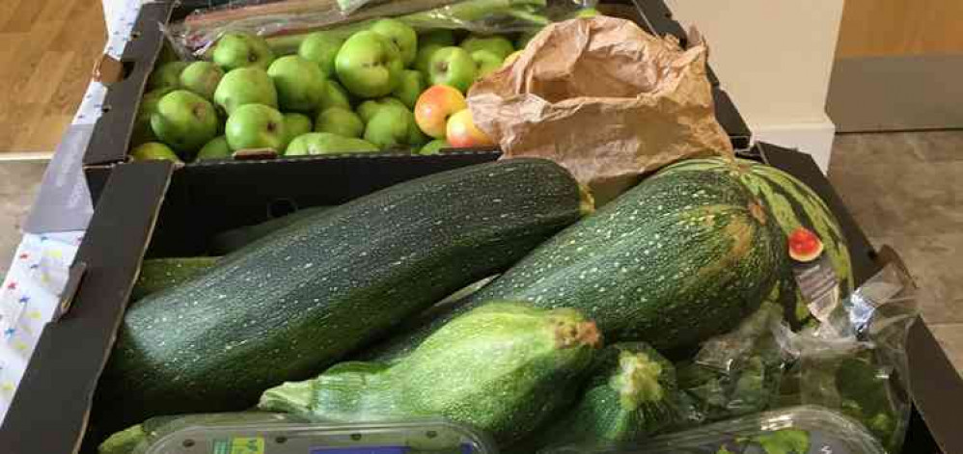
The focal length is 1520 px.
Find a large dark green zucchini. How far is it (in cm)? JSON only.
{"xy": [330, 286], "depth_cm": 106.3}
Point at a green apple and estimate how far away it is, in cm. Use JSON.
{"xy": [327, 145], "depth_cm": 137.1}
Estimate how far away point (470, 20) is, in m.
1.627
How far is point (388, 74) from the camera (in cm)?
151.0
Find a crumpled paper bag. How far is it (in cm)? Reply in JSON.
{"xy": [601, 103], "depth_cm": 120.8}
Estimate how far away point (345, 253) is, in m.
1.073
